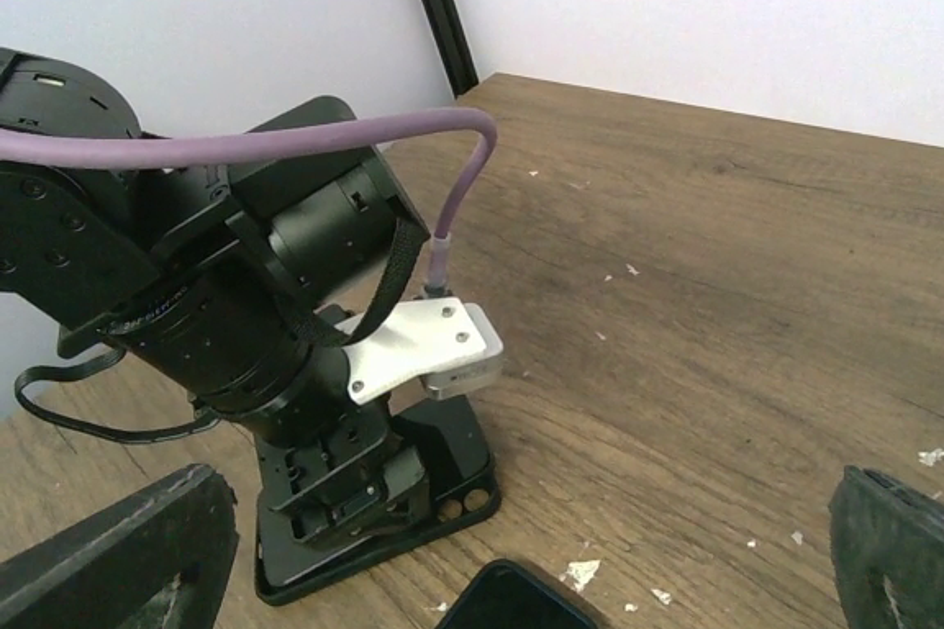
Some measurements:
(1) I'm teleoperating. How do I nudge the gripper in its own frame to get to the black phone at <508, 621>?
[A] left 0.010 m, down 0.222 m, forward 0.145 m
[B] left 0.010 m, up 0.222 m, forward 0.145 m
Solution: A
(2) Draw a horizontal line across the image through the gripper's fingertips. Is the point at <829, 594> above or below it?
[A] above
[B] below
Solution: B
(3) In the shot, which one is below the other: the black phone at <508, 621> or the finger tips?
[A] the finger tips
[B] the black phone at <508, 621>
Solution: B
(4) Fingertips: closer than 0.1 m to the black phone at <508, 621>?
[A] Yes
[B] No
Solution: B
